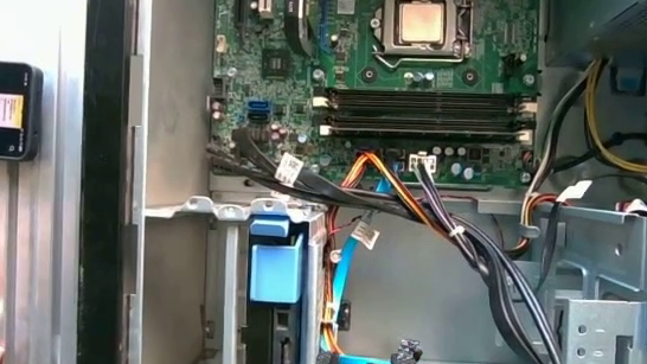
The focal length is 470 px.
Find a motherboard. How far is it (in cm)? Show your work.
Position in the image: (376, 19)
Opposite edges: (216, 35), (537, 43)
Apparent size = √((537 − 216)² + (43 − 35)²) = 321 px
Real size ≈ 24.2 cm
Depth = focal length × real size / apparent size = 470 × 24.2 / 321 = 35.4 cm
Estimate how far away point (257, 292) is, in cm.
21.7
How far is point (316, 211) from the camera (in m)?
0.281
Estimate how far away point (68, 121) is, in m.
0.385
